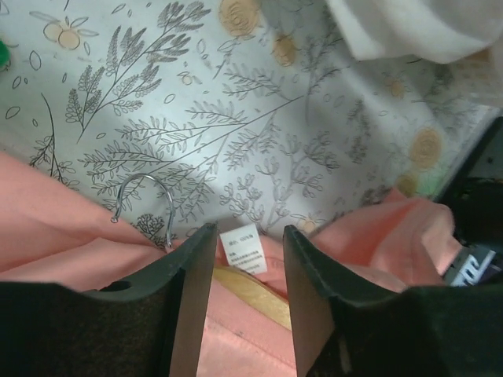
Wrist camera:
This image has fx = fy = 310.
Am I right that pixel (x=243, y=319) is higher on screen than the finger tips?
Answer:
no
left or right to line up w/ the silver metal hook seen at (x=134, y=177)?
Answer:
left
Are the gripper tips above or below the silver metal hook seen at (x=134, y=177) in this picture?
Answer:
below
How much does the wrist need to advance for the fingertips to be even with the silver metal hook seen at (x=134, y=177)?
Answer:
roughly 5.1cm
